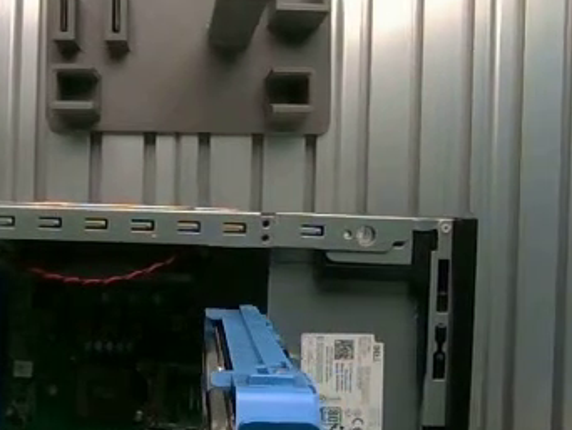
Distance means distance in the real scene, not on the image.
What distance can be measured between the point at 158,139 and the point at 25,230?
0.193 metres

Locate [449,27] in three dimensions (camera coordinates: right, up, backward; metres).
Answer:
(0.123, 0.142, -0.520)

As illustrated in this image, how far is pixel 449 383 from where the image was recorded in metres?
0.340

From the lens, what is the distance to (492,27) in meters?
0.526

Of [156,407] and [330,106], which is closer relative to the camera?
[156,407]

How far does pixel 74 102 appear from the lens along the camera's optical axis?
432 mm

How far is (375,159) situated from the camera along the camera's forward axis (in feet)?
1.671

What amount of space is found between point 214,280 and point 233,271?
14 millimetres

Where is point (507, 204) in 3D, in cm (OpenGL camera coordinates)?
(16.8, 0.8, -52.6)

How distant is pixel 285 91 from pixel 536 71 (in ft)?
0.663

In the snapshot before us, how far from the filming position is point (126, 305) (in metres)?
0.460

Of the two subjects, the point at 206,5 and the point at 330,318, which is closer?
the point at 330,318

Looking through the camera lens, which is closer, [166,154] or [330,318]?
[330,318]

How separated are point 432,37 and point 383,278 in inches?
9.76

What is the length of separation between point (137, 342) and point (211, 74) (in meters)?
0.201

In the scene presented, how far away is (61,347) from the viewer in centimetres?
45.3

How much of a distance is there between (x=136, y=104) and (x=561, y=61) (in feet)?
1.073

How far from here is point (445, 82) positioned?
20.43 inches

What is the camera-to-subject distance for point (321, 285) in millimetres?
340

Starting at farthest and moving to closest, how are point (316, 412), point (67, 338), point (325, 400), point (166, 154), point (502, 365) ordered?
point (502, 365) → point (166, 154) → point (67, 338) → point (325, 400) → point (316, 412)

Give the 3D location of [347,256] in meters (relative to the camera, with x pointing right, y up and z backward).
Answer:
(0.029, -0.021, -0.329)

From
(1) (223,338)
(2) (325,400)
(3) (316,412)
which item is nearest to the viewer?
(3) (316,412)

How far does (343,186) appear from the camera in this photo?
505 millimetres
